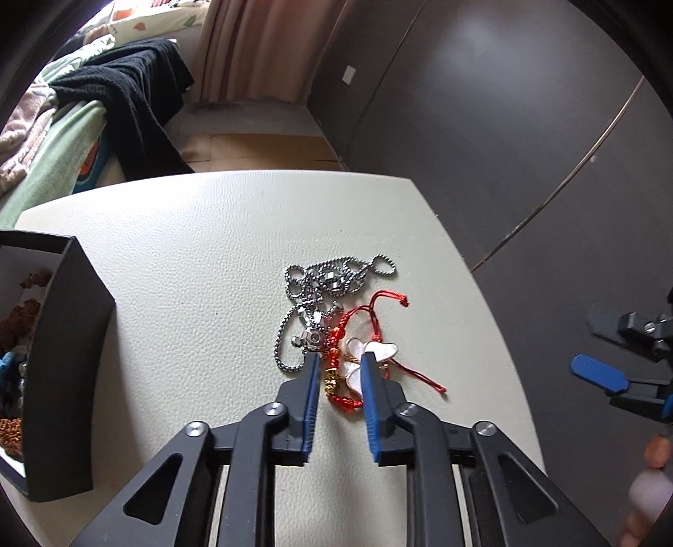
camera to the spot at (435, 88) distance pls
Report lengths in inches.

20.9

At what distance from the camera does the spot at (239, 136) appear? Report lengths in inches.

37.1

What is the depth value of the spot at (340, 384)? Report lengths in inches.

5.3

Which is the more distant of the spot at (533, 364) and the spot at (374, 386)?

spot at (533, 364)

Give the 3D distance separating the spot at (239, 136) and the spot at (340, 384). Report lengths in inches.

46.5

Which is closer to the camera if you compare the spot at (217, 468) and the spot at (422, 337)?

spot at (217, 468)

